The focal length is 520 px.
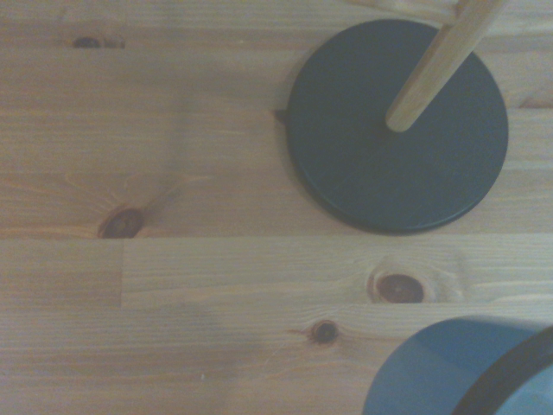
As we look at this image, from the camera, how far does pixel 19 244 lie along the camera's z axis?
1.151 feet

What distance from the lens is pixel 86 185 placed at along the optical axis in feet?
1.187

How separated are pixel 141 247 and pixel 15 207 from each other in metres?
0.089

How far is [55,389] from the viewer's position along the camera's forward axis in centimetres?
33.1

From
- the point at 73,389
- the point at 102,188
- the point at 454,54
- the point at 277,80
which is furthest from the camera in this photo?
the point at 277,80

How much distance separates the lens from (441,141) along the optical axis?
368 mm

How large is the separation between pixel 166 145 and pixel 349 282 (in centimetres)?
16.0

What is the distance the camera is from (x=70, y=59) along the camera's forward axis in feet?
1.252

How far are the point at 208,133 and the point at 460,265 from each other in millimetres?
199

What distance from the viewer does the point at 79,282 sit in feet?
1.139

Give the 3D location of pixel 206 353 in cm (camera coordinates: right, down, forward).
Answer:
(-4.4, 9.1, 34.0)

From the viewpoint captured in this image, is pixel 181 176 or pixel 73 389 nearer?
pixel 73 389

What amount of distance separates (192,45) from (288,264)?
17.8 centimetres

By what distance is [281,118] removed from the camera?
1.248 ft

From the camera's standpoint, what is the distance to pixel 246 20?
396mm

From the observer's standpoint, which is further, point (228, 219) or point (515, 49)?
point (515, 49)

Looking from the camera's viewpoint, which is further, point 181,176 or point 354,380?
point 181,176

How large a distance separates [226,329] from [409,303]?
12.4 cm

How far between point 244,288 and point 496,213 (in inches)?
7.28

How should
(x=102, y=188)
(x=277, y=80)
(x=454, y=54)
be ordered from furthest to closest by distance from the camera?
(x=277, y=80)
(x=102, y=188)
(x=454, y=54)

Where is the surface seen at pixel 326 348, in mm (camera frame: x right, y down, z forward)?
(34, 89, 345)

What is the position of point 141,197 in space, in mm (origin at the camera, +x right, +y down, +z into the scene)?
(-92, -11, 362)

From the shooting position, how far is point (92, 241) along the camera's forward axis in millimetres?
353
